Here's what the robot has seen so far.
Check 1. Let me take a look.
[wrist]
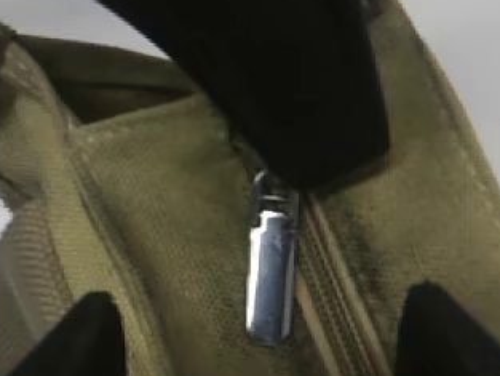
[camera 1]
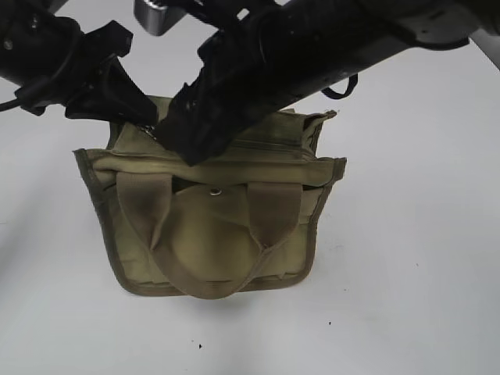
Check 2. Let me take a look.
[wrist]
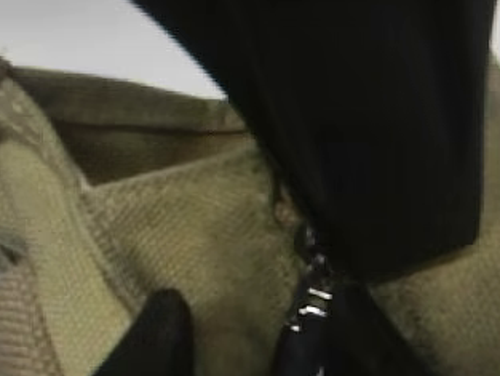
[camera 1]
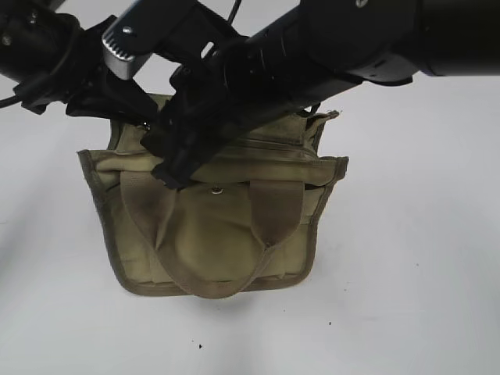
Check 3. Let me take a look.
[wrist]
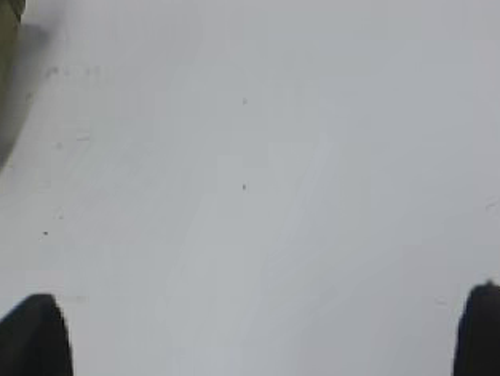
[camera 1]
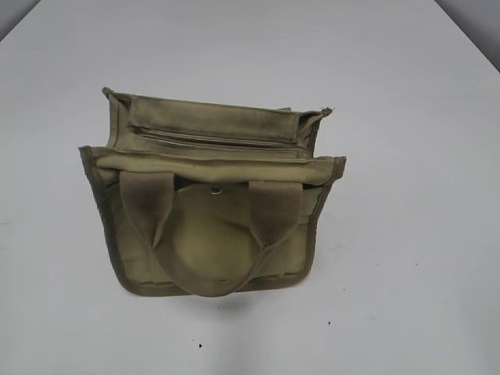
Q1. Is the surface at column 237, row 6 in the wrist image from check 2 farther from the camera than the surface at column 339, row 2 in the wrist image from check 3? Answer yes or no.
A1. No.

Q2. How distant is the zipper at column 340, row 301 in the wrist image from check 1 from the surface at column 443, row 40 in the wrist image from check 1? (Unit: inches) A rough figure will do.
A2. 9

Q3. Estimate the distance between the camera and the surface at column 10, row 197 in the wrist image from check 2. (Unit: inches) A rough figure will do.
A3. 5

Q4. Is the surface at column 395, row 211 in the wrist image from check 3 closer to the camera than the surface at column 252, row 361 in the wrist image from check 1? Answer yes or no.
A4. No.

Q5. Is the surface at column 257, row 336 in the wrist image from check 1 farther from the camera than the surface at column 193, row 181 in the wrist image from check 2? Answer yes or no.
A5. Yes.

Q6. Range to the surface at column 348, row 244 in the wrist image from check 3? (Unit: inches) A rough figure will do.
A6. 15

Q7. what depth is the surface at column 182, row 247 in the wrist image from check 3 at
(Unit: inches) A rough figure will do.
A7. 15

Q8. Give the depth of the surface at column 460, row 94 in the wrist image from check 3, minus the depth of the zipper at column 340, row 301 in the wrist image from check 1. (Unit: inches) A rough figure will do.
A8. 11

